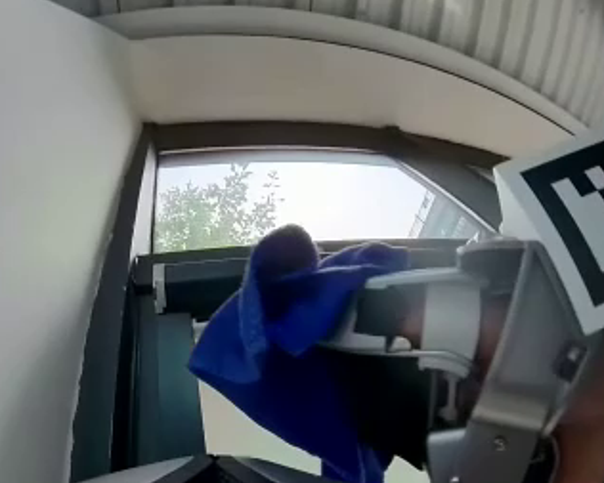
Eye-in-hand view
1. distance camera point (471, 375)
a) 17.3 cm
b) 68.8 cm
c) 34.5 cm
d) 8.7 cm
d) 8.7 cm
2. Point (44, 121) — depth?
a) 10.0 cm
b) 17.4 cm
b) 17.4 cm
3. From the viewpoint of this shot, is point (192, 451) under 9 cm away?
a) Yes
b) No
b) No
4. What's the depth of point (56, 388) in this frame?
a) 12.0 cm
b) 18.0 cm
a) 12.0 cm
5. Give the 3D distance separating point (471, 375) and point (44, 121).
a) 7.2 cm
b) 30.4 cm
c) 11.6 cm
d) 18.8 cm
b) 30.4 cm
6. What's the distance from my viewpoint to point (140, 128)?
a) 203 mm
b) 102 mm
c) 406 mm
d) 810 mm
d) 810 mm
